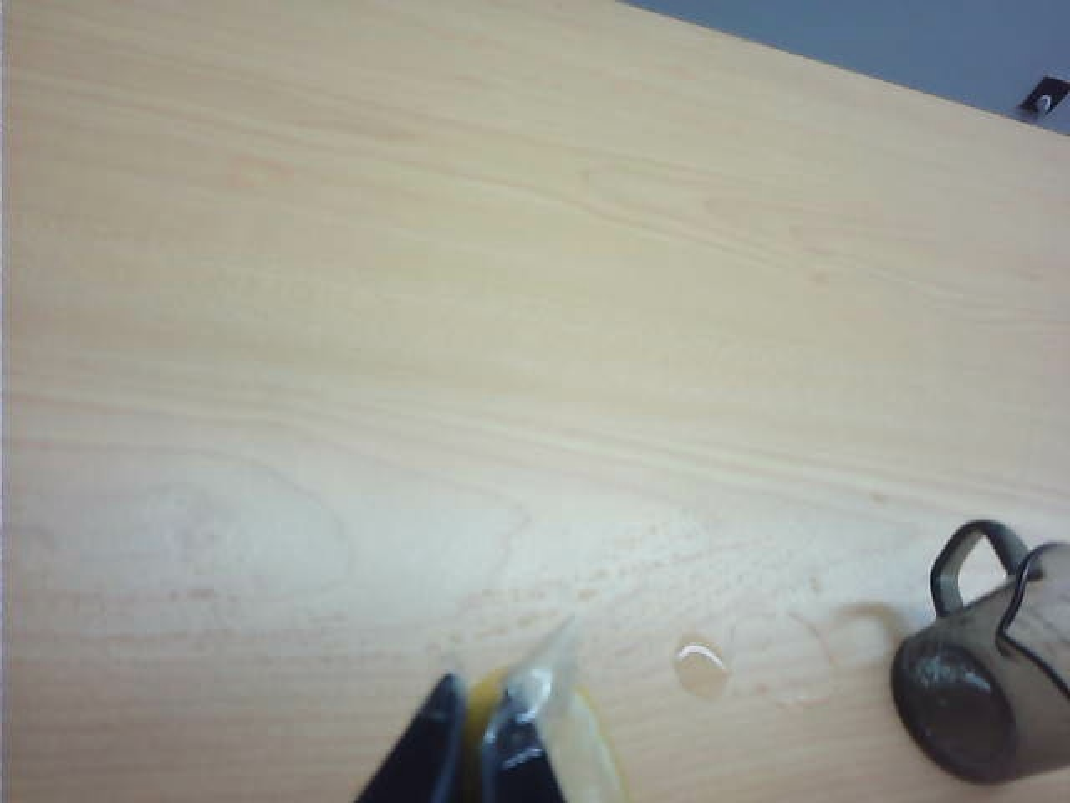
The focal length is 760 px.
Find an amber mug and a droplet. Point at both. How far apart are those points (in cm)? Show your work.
Amber mug: at (982, 678), depth ≈ 21.9 cm
Droplet: at (699, 668), depth ≈ 23.3 cm
Difference in the image plane ≈ 7.9 cm
Depth difference = 23.3 − 21.9 = 1.4 cm
Distance = √(difference in the image plane² + depth difference²) = √(7.9² + 1.4²) = 8.0 cm
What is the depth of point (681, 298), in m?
0.333
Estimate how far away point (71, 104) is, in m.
0.285
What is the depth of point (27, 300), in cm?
23.3
